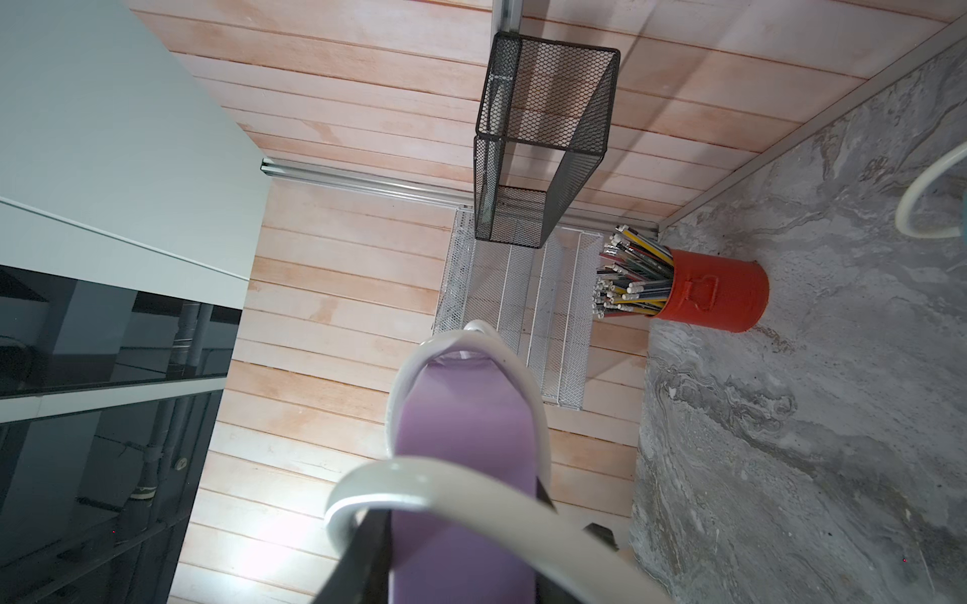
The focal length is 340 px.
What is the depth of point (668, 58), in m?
0.389
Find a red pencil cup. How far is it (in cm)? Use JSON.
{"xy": [720, 288], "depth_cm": 41.8}
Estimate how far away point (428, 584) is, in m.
0.074
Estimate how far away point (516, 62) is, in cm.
34.7
